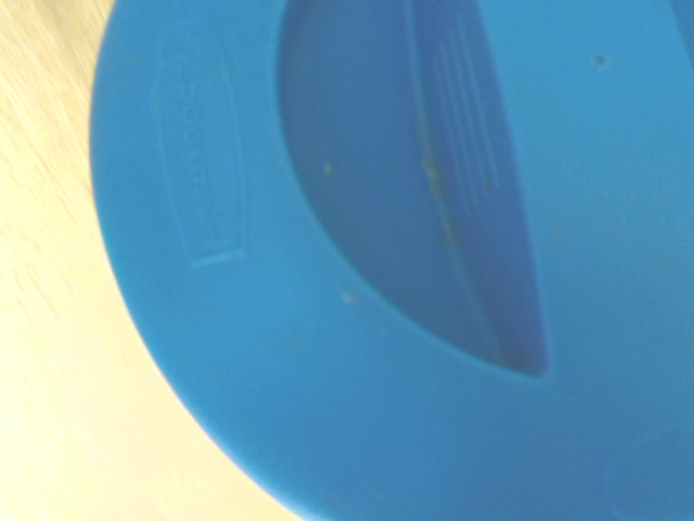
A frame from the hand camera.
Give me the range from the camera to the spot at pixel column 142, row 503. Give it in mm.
558 mm

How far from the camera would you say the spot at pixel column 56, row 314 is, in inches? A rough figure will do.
16 in

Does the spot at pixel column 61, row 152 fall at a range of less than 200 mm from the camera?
no

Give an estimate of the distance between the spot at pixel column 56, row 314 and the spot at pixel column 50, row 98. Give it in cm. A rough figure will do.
14 cm

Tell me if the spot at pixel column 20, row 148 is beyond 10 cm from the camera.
yes

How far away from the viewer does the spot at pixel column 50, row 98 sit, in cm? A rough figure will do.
31 cm

